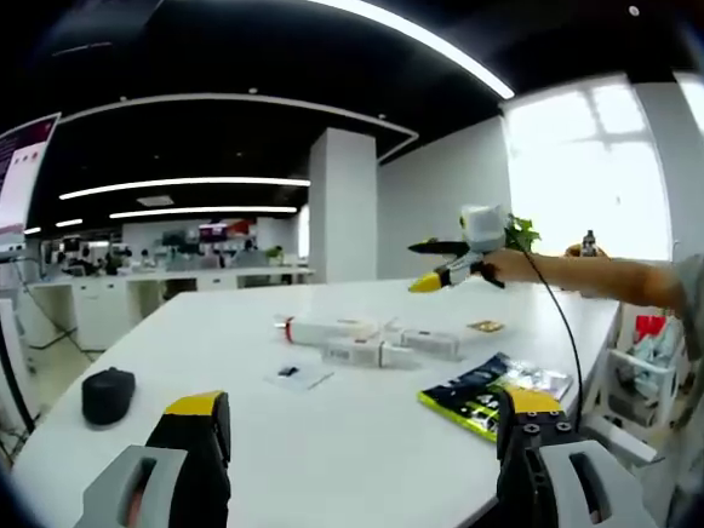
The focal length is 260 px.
**Checking: how far is the red cap at (286,328) from my camera right now?**
approx. 0.399 m

**Checking: how far is the small card at (297,376) from my camera right now?**
approx. 0.275 m

**Checking: how far is the green-and-black packet at (479,395) from my camera right now?**
approx. 0.202 m

**Checking: how far is the white table at (321,457) from my camera right now?**
approx. 0.142 m

**Checking: how far is point (554,322) from my camera right now?**
approx. 0.421 m

**Checking: how far is point (378,263) from my camera right now?**
approx. 4.464 m

**Does point (528,138) or point (538,321) sit farther from the camera?**
point (528,138)

**depth of point (554,195)**
approx. 1.823 m

